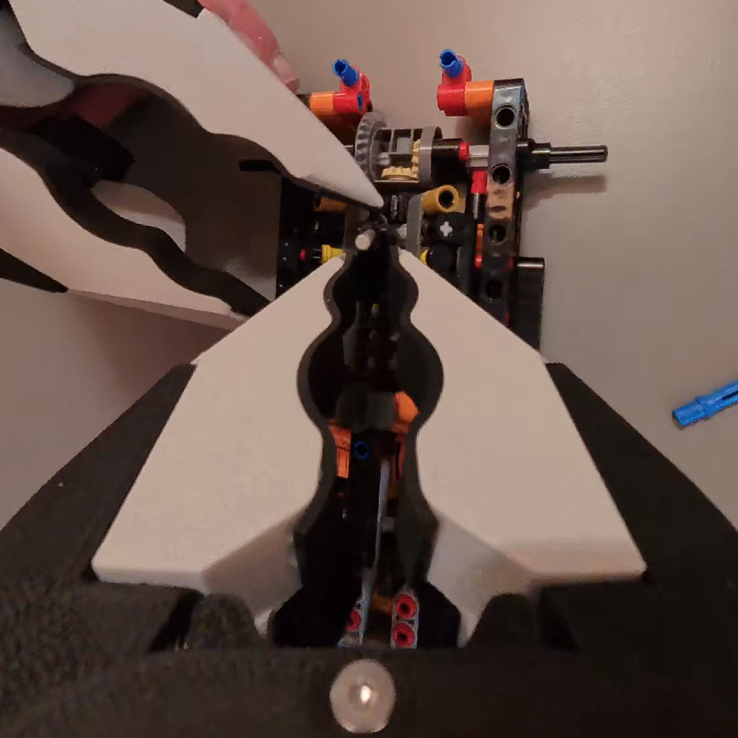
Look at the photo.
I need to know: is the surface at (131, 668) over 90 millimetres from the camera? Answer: no
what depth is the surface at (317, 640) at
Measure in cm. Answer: 17
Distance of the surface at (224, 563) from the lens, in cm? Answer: 7
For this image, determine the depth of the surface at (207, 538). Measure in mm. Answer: 69
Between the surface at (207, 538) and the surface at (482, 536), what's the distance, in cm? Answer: 3
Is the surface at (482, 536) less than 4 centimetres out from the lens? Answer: no
